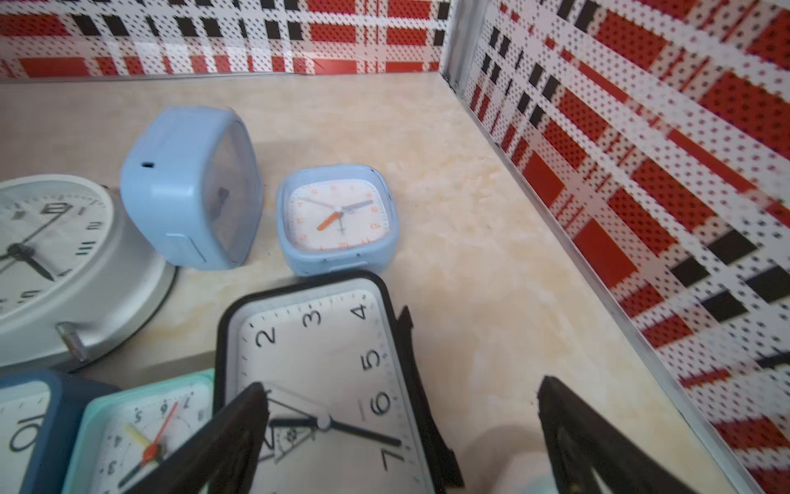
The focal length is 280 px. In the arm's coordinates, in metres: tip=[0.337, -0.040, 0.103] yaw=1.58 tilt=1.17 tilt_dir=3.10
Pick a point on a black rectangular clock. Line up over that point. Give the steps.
Black rectangular clock: at (324, 363)
Spot straight below the gripper: (385, 431)
Error right in the picture ~ -0.036 m
Error up in the picture ~ 0.029 m
Picture right, in the arm's axes = (cos(yaw), sin(yaw)) = (cos(1.58), sin(1.58)) = (-0.009, 1.000)
Picture up, in the arm's axes = (-sin(yaw), cos(yaw)) = (-1.000, -0.009)
Move = error right * picture right + error up * picture up = -0.036 * (-0.009, 1.000) + 0.029 * (-1.000, -0.009) = (-0.029, -0.036) m
New position = tip + move = (0.337, -0.040) + (-0.029, -0.036) = (0.308, -0.076) m
Distance to move = sqrt((-0.029)**2 + (-0.036)**2) = 0.046 m
Lined up before moving (within 0.02 m)? 0.046 >= 0.02, so no
